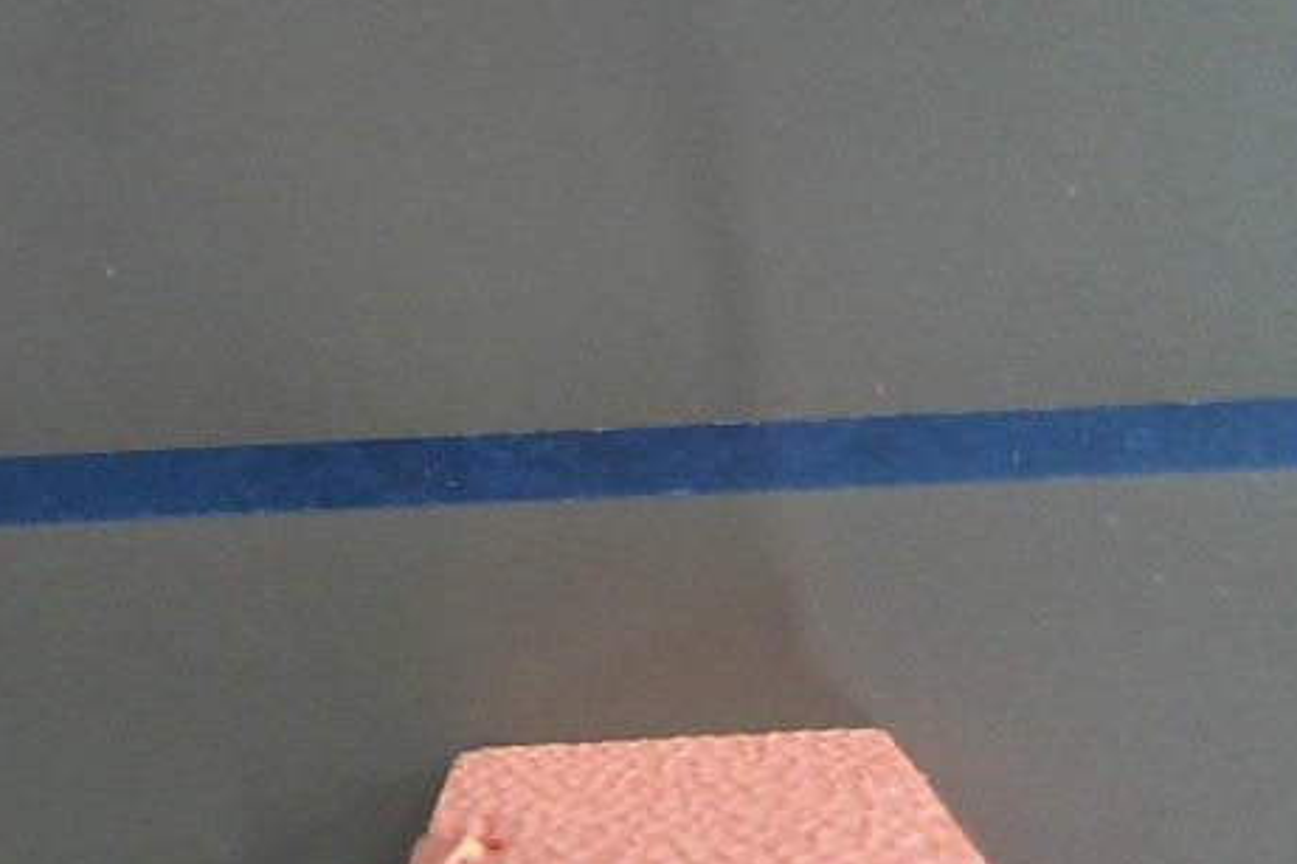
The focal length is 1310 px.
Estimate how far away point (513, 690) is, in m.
0.184
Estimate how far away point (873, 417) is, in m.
0.186
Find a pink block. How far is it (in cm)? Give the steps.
Pixel: (744, 848)
Opposite edges: (417, 848), (974, 848)
Apparent size = 974 - 417 = 557 px
Physical size ≈ 6.0 cm
Distance from the camera = focal length · physical size / apparent size = 1310 · 6.0 / 557 = 14.1 cm
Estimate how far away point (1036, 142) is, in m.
0.189
